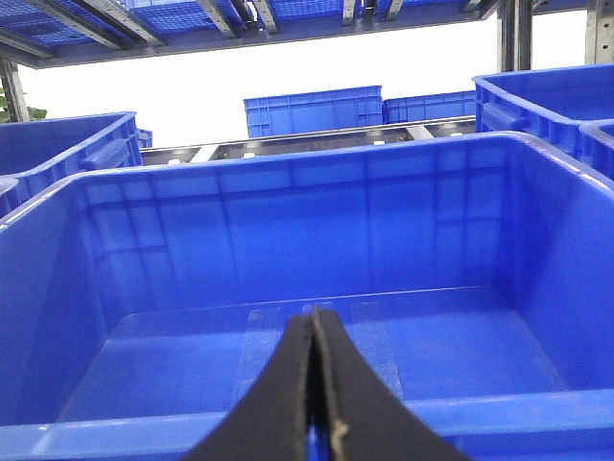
What's the range from the camera to the spot at x=142, y=168? In millimeters, please. Format: JSON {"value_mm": 450}
Of the spot at x=69, y=158 and the spot at x=290, y=442, which is a longer way from the camera? Format: JSON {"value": "spot at x=69, y=158"}
For the log: distance between the spot at x=69, y=158 and the spot at x=339, y=402? In millimeters, please. Format: JSON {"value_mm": 549}
the depth at the spot at x=490, y=237? In millimeters, please. Format: JSON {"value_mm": 466}
